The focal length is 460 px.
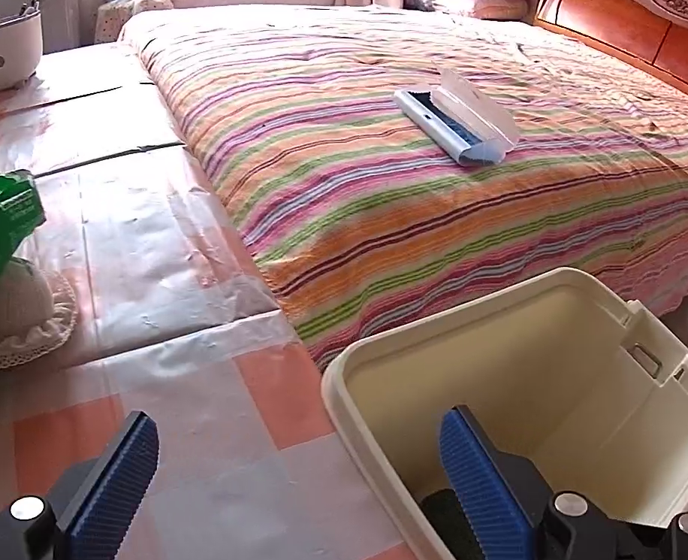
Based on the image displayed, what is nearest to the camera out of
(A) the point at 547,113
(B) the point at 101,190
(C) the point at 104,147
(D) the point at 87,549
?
(D) the point at 87,549

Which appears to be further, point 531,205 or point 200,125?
point 200,125

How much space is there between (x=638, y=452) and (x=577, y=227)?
0.849ft

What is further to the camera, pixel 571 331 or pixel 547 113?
pixel 547 113

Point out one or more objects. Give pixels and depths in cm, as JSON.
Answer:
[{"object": "checked tabletop", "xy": [224, 534], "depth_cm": 14.8}]

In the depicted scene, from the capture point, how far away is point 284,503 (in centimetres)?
16.1

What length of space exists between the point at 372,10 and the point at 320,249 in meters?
1.416

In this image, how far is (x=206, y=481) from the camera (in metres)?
0.164

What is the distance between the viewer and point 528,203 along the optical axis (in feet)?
1.293

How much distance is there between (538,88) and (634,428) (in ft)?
2.169

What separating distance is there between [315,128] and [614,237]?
1.276 feet

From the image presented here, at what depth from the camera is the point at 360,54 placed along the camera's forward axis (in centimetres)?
71.5

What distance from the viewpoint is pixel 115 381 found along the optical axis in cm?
19.4

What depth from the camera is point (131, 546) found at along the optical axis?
0.449ft

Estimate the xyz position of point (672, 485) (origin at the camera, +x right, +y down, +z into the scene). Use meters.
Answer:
(0.213, 0.126, 0.216)

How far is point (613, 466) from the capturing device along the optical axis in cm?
28.0

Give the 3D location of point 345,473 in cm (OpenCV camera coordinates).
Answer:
(0.2, 7.8, 17.4)

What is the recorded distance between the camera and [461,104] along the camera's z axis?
453 mm
